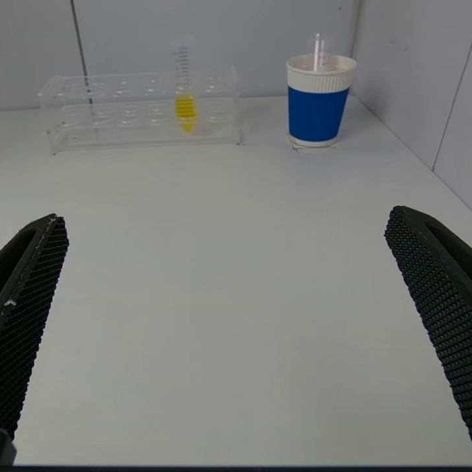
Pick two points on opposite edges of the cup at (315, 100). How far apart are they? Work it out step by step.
Real span ≈ 6.3 cm
Opposite edges: (288, 100), (345, 100)
Apparent span = 345 − 288 = 57 px
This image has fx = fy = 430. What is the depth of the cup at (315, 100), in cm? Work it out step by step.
Depth = focal length × real span / apparent span = 430 × 6.3 / 57 = 47.5 cm
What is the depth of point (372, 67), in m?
0.585
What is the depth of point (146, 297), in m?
0.320
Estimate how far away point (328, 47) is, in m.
0.636
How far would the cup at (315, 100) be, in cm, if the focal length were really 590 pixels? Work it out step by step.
Depth = focal length × real span / apparent span = 590 × 6.3 / 57 = 65.2 cm
